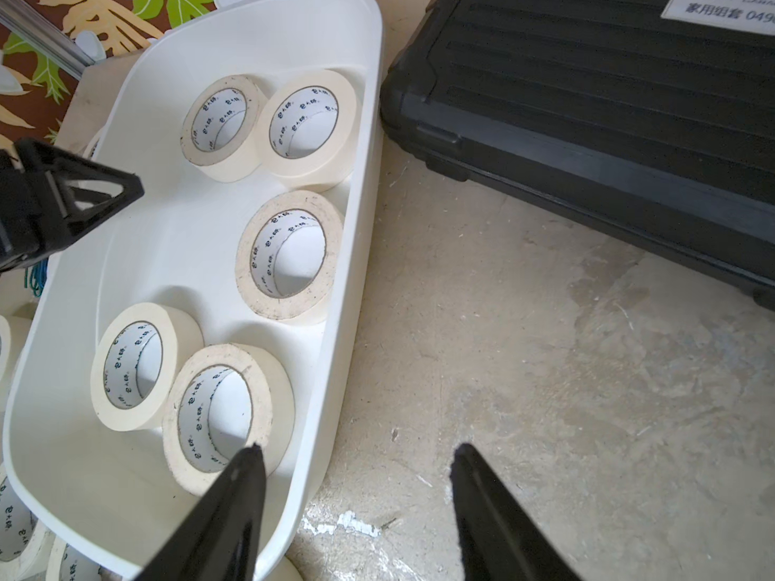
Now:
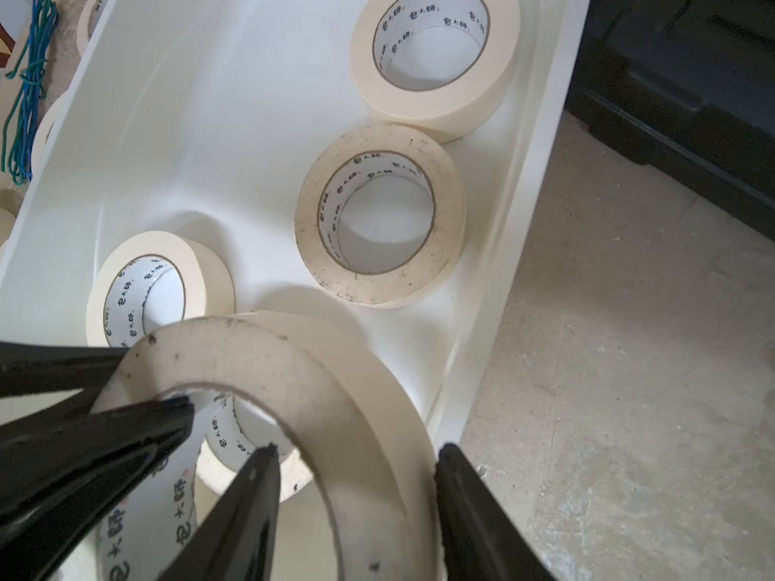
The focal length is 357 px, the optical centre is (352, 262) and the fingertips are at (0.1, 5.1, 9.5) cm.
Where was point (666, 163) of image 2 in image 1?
[474, 177]
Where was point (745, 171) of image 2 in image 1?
[503, 172]
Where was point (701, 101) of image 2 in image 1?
[457, 136]
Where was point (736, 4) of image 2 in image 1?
[463, 78]
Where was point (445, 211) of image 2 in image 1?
[332, 240]
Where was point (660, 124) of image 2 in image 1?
[451, 154]
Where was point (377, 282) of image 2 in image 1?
[293, 301]
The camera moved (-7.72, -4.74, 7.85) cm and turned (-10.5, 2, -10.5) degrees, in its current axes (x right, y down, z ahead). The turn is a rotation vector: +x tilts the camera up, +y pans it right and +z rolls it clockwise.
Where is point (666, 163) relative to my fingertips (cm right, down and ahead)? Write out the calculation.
Match in image 1: (474, 177)
Lens distortion: small
With the camera's turn undone = (474, 177) rotated by (10.5, -2, 10.5) degrees = (487, 130)
Disparity in x = 487 - 666 = -179 px
Pixels from centre = 487 - 352 = 135 px
Depth = (focal length * move right - pixels from centre * move ahead) / disparity = (357 * (-7.72) - 135 * 7.85) / (-179) = (-2756.04 - 1059.75) / (-179) = -3815.79 / (-179) = 21.3 cm
Right of the camera: about 18.8 cm
Down from the camera: about -5.5 cm
Offset = (right, down, depth) - fingertips = (18.8, -5.5, 21.3) - (0.1, 5.1, 9.5) = (18.7, -10.6, 11.8) cm
Between the fingers? no
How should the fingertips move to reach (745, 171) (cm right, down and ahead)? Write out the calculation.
Match in image 1: (503, 172)
Lens distortion: small
With the camera's turn undone = (503, 172) rotated by (10.5, -2, 10.5) degrees = (517, 131)
Disparity in x = 517 - 745 = -228 px
Pixels from centre = 517 - 352 = 165 px
Depth = (focal length * move right - pixels from centre * move ahead) / disparity = (357 * (-7.72) - 165 * 7.85) / (-228) = (-2756.04 - 1295.25) / (-228) = -4051.29 / (-228) = 17.8 cm
Right of the camera: about 19.7 cm
Down from the camera: about -4.2 cm
Offset = (right, down, depth) - fingertips = (19.7, -4.2, 17.8) - (0.1, 5.1, 9.5) = (19.6, -9.3, 8.3) cm
Between the fingers? no
